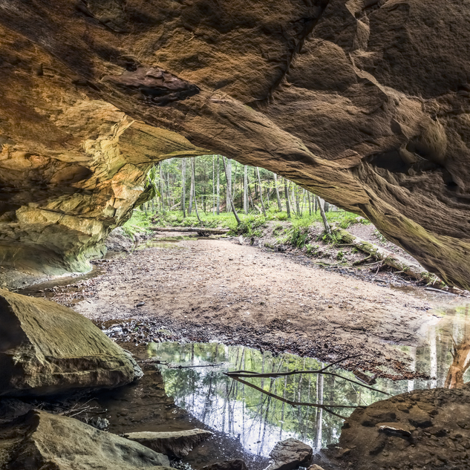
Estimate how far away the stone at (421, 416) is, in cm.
458.4
